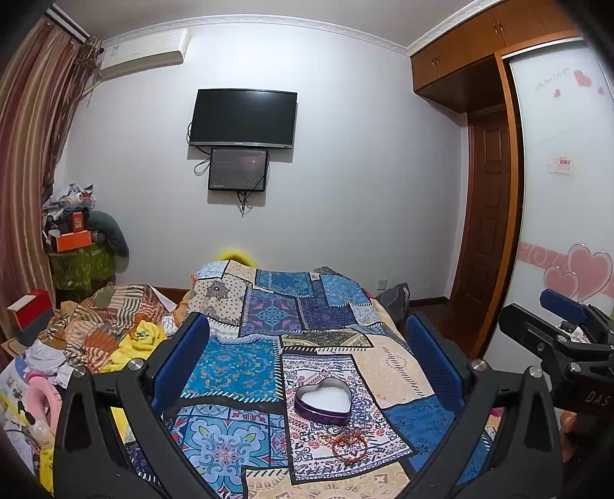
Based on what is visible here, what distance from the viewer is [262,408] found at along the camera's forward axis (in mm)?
336

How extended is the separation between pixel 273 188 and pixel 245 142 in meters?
0.385

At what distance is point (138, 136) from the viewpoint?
4.305ft

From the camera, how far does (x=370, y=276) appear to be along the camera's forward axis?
6.383 feet

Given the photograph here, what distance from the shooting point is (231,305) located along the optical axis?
77.5cm

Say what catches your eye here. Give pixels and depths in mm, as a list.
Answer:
- bed (388, 369): 479 mm
- heart-shaped tin (323, 399): 348 mm

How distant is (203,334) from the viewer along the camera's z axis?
4.14 inches

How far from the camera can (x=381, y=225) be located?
1.862 m

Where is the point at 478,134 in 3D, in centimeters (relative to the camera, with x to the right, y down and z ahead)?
(165.9, -110.2, 165.1)

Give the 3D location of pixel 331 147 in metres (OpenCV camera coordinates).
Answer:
(0.179, -0.742, 1.648)

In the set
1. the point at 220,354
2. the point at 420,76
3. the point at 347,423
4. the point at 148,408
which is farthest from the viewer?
the point at 420,76

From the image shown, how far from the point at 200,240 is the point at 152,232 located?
40.9cm

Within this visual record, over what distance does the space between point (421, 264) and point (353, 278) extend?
709mm

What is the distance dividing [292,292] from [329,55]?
1.851 m

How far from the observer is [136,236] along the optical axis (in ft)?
4.808

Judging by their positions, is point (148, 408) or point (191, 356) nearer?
point (148, 408)

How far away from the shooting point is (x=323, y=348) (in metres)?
0.544
